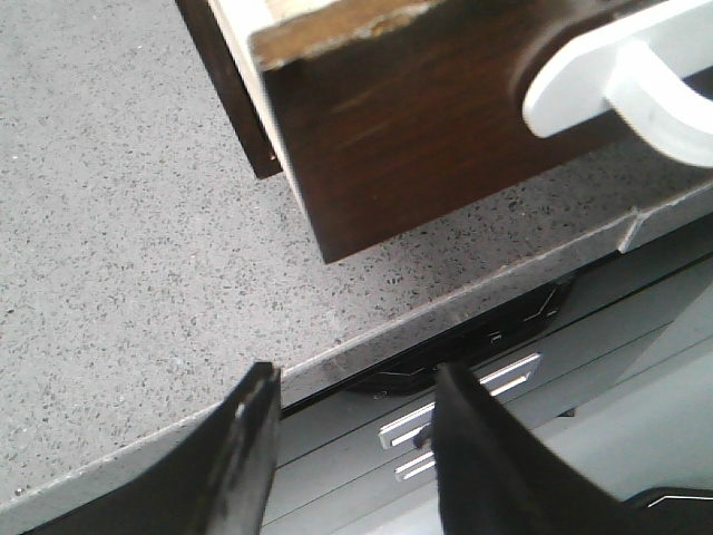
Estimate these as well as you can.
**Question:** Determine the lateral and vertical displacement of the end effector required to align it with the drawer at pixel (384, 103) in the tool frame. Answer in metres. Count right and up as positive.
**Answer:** (0.01, 0.06)

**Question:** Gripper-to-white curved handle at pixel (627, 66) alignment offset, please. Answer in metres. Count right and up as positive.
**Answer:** (0.06, 0.07)

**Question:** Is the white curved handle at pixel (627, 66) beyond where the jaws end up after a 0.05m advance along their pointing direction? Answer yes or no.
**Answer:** no

